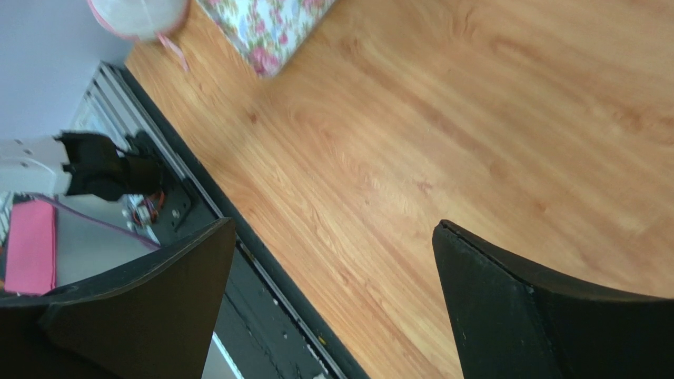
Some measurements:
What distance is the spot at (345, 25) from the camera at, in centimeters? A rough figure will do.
42 cm or so.

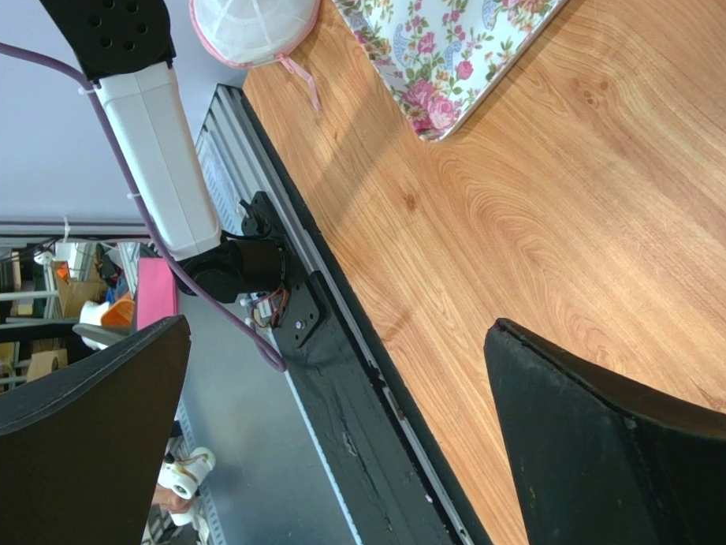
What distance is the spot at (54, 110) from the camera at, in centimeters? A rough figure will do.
65 cm or so.

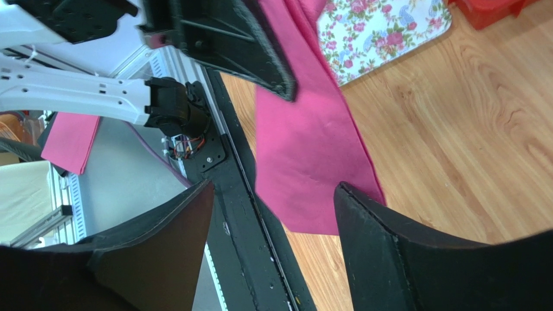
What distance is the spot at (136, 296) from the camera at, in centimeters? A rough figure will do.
7 cm or so.

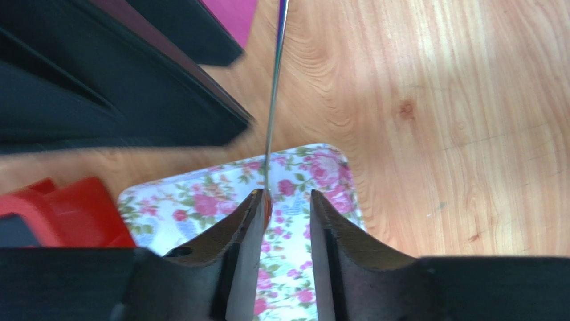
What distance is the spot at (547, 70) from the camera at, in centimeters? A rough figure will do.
20 cm or so.

